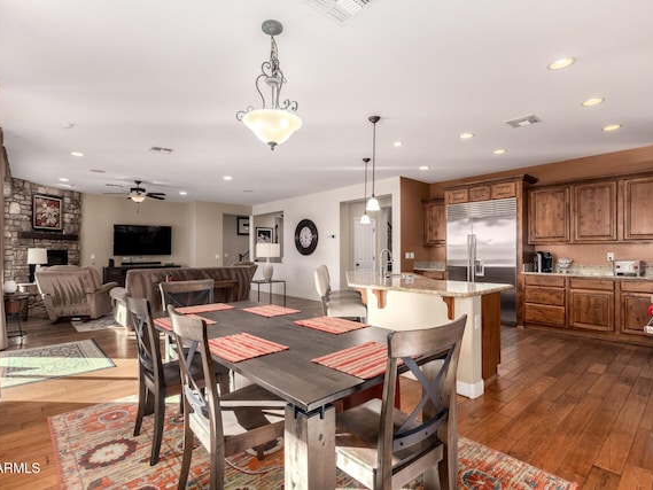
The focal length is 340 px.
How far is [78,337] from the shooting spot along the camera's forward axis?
4619 mm

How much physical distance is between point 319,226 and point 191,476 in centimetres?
660

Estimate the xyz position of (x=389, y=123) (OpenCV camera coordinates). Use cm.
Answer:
(70, -136, 379)

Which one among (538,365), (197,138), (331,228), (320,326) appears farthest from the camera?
(331,228)

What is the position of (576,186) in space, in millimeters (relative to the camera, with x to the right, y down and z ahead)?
(3684, -863, 5010)

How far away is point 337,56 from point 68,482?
10.1 feet

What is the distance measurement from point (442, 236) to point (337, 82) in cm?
452

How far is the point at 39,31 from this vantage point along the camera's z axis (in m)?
2.18

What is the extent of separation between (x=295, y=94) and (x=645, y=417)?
3735 mm

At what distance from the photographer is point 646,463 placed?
6.41ft

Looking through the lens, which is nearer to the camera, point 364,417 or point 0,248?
point 364,417

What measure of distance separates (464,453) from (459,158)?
169 inches

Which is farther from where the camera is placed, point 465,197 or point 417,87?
point 465,197

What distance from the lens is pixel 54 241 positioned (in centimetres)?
773

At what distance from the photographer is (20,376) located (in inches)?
128

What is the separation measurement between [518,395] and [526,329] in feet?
9.02

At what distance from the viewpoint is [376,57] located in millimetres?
2489

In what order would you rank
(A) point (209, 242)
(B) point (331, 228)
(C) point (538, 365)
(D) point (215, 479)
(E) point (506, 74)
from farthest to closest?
(A) point (209, 242) → (B) point (331, 228) → (C) point (538, 365) → (E) point (506, 74) → (D) point (215, 479)

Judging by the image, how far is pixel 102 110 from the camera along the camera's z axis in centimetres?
345

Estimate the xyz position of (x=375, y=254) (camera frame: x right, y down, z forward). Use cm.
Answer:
(112, 21, 771)

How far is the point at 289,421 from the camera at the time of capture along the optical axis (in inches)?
47.7

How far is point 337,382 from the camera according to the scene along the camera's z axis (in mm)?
1244

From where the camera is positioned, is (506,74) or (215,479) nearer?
(215,479)
